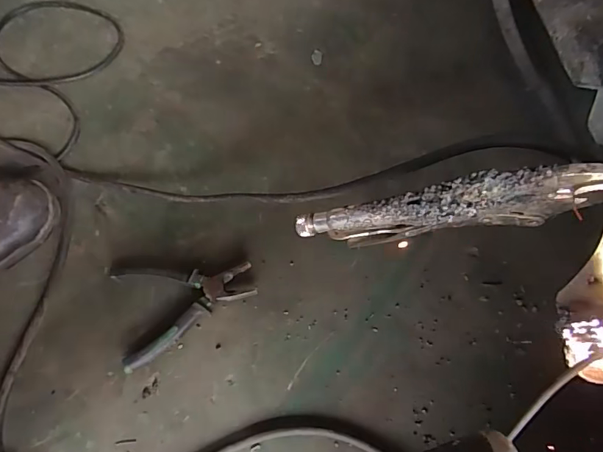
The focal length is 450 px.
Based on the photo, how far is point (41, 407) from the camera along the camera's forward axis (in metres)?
0.496

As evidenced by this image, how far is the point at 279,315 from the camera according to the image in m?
0.529

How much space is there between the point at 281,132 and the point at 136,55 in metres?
0.271

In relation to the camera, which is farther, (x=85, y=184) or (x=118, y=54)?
(x=118, y=54)

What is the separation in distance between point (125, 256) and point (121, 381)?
152 millimetres

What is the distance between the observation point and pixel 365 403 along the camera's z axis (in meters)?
0.475

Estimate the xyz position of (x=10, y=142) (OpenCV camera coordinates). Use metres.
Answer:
(-0.394, -0.112, 0.642)

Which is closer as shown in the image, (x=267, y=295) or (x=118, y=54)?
(x=267, y=295)

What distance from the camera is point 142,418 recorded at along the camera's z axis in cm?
48.4

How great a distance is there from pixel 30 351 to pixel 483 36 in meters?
0.736

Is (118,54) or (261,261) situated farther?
(118,54)

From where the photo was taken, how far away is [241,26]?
74.5 cm

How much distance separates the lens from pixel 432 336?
505mm

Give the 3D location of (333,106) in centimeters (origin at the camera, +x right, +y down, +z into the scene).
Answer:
(4.9, -17.6, 66.8)

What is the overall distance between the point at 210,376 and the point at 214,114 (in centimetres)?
37.3

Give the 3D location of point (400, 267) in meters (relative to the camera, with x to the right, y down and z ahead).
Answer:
(0.123, 0.052, 0.543)

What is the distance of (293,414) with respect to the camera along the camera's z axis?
47.7 centimetres

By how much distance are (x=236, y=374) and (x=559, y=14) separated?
1.454 feet

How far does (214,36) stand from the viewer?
74.0cm

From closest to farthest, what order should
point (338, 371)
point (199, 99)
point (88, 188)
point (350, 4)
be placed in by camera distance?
point (338, 371) < point (88, 188) < point (199, 99) < point (350, 4)

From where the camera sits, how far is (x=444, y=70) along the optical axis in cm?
67.1

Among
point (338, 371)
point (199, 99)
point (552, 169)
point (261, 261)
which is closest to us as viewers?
point (552, 169)

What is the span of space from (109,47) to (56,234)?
33.0cm
